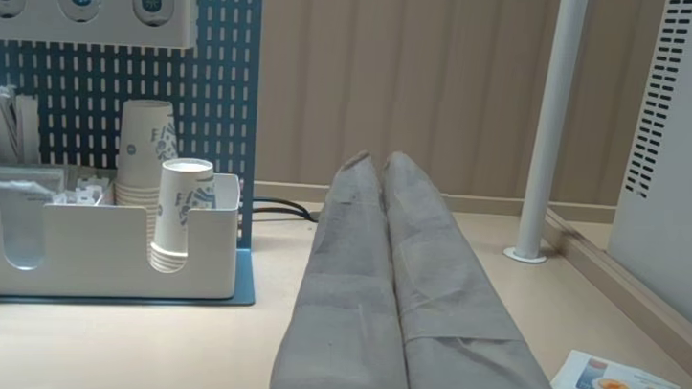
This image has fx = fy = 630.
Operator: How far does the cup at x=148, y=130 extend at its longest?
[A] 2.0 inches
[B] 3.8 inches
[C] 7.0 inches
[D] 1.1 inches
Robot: [B]
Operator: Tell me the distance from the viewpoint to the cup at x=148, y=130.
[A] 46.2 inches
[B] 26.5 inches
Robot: [B]
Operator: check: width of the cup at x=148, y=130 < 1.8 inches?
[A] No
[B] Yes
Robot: [A]
